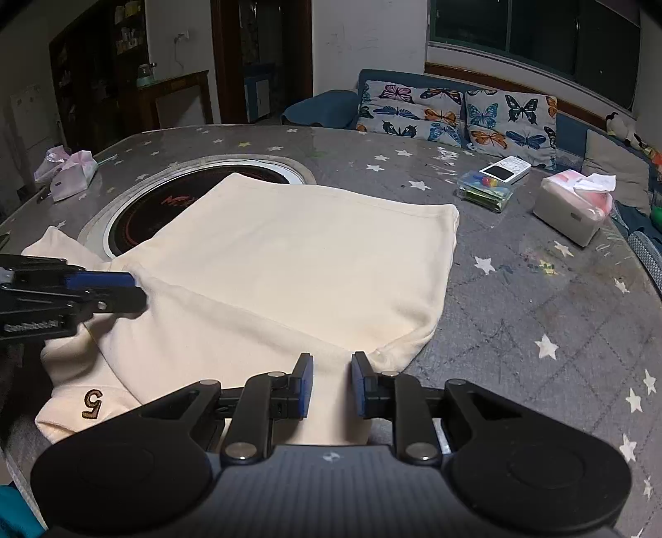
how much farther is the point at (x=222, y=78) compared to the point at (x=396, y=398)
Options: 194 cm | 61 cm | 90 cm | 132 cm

194 cm

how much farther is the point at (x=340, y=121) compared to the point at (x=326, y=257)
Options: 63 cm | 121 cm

121 cm

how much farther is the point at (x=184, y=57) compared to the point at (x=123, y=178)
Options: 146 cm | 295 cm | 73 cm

146 cm

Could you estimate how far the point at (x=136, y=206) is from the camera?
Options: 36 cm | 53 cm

36 cm

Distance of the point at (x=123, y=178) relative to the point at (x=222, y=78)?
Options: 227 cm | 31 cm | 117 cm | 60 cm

227 cm

